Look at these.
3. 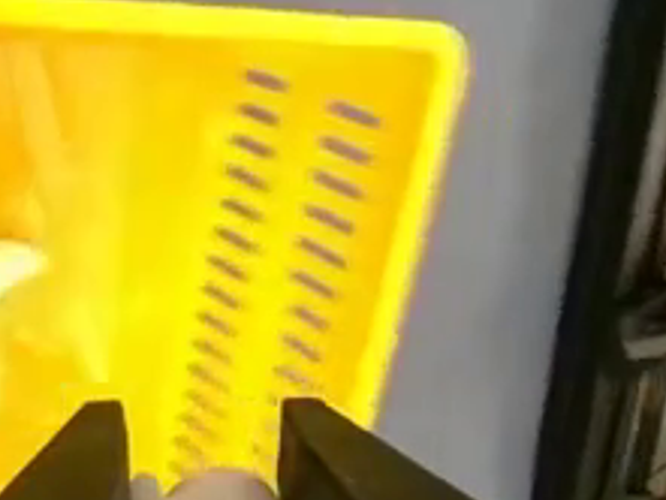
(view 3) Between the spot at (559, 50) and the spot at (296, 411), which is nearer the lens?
the spot at (296, 411)
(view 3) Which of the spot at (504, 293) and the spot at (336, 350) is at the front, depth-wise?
the spot at (336, 350)
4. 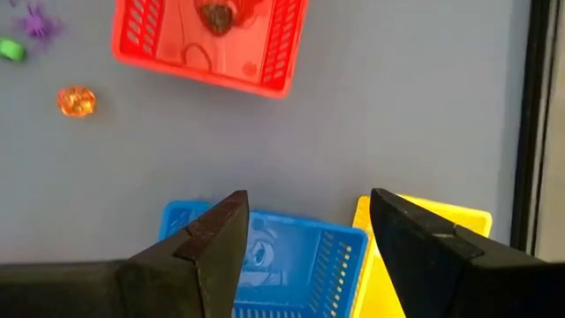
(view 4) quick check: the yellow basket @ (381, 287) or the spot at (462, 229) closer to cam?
the spot at (462, 229)
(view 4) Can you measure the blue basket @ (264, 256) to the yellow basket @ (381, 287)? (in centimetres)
13.2cm
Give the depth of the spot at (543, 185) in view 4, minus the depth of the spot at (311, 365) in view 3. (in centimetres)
11.4cm
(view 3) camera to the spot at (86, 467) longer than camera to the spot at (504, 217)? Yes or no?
no
